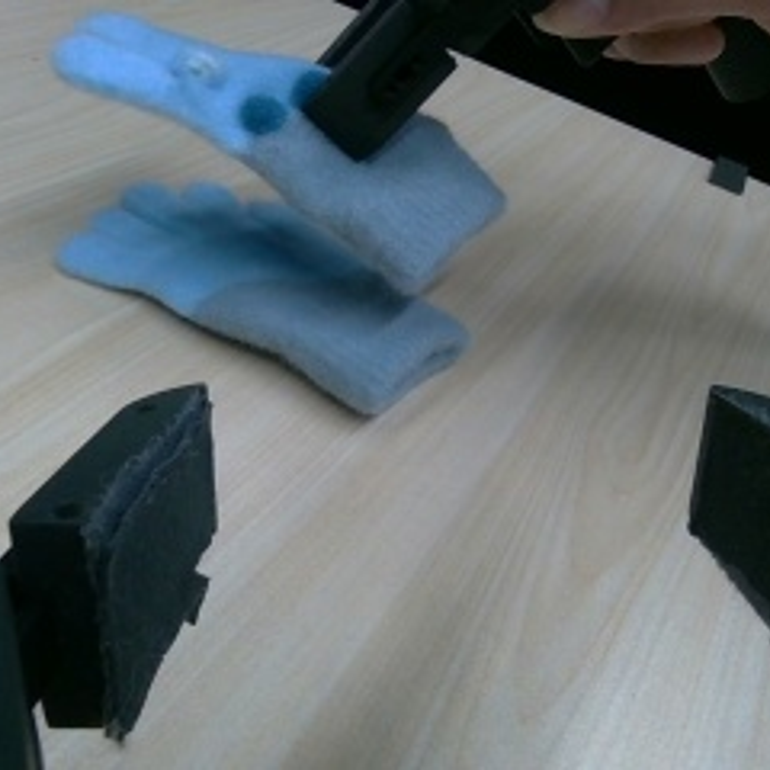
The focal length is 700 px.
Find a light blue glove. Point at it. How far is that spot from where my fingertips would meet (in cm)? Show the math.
Where the fingertips would meet: at (454, 431), depth ≈ 11.4 cm
Light blue glove: at (232, 261), depth ≈ 23.1 cm
Ahead = object depth - fingertip depth = 23.1 - 11.4 = 11.7 cm
Right of the fingertips ≈ -6.3 cm
Down from the fingertips ≈ -4.9 cm
Total distance = sqrt(ahead^2 + right^2 + down^2) = sqrt(11.7^2 + (-6.3)^2 + (-4.9)^2) = 14.2 cm
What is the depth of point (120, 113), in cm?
31.2
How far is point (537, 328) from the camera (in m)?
0.263
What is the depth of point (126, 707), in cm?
7.2
